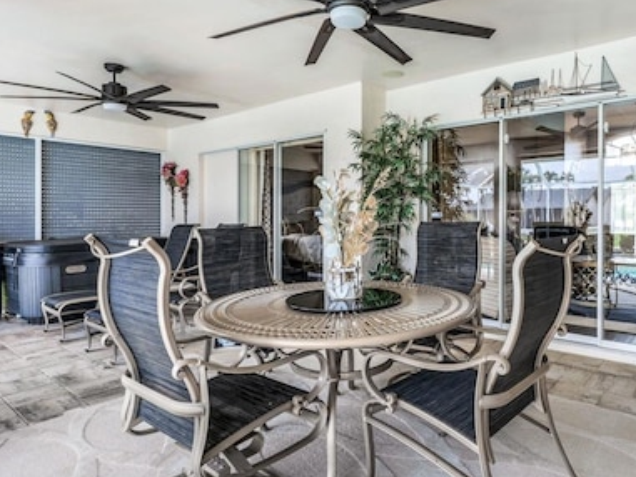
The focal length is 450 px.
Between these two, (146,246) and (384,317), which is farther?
(384,317)

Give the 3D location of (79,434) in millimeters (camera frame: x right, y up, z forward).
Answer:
(-1260, -1068, 2788)

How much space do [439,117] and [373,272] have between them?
1.95m

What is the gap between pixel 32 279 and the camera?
573 cm

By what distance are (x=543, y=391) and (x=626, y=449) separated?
2.38 ft

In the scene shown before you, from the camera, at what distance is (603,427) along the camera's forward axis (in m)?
2.33

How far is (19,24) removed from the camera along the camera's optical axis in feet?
13.1

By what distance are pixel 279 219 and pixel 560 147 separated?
3872 mm

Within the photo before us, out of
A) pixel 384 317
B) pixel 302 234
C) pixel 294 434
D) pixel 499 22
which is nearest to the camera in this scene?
pixel 384 317

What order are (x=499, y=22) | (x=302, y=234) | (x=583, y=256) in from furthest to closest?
(x=302, y=234)
(x=583, y=256)
(x=499, y=22)

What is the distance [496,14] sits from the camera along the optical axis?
3.13 meters

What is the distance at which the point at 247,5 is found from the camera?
10.9 feet

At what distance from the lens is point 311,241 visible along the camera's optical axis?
20.8ft

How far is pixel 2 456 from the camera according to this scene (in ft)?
8.59

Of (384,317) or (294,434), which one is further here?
(294,434)

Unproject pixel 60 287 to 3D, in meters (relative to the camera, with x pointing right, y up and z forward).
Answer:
(-2.86, -0.55, 5.82)

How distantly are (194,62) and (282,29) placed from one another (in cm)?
139

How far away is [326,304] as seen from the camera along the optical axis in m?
2.26

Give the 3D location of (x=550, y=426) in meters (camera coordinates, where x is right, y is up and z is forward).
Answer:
(1.05, -0.85, 1.89)

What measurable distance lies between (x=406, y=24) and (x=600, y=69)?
7.29 feet

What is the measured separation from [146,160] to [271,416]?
7.11 meters

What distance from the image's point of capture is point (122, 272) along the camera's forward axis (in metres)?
1.70

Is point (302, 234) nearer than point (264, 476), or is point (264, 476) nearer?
point (264, 476)
